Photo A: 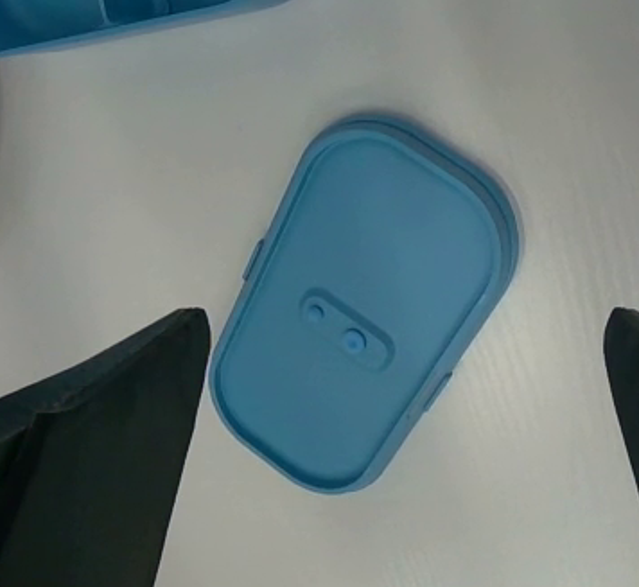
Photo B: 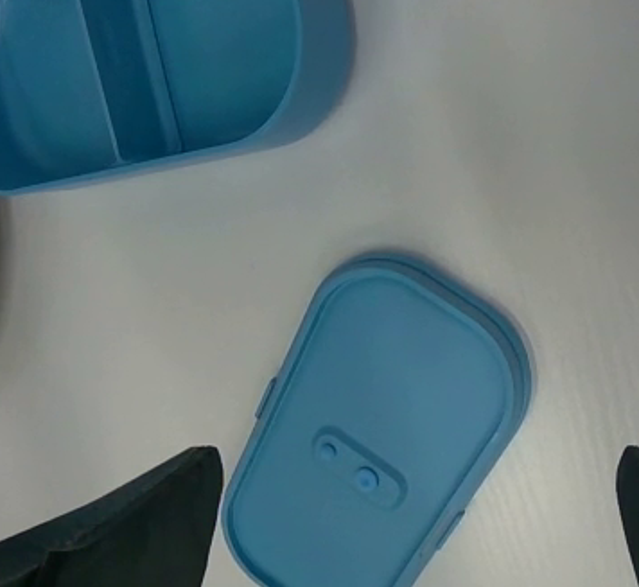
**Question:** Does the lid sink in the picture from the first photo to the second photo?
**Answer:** Yes.

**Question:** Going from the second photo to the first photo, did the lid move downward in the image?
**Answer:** No.

